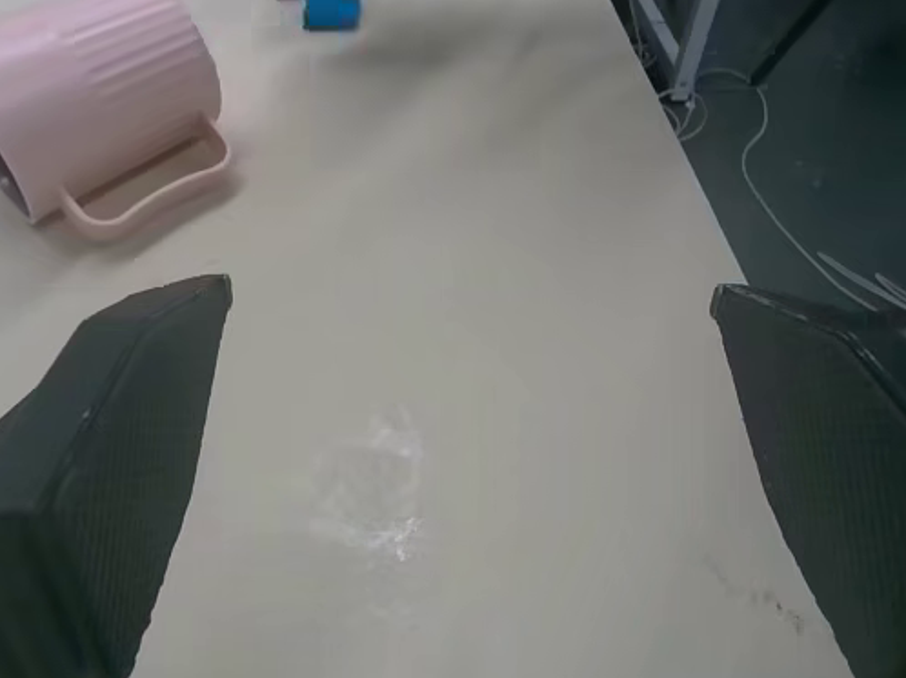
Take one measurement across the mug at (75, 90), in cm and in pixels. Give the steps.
Actual size ≈ 9.9 cm
Edge pixels: (49, 5), (121, 235)
Apparent size = √((121 - 49)² + (235 - 5)²) = 241 px
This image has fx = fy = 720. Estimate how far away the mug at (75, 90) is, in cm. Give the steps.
Distance from the camera = focal length · actual size / apparent size = 720 · 9.9 / 241 = 29.6 cm
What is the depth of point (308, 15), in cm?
41.8
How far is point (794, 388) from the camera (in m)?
0.08
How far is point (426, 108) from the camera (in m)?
0.37
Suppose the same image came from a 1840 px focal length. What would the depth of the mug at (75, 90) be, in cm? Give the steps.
Distance from the camera = focal length · actual size / apparent size = 1840 · 9.9 / 241 = 75.6 cm
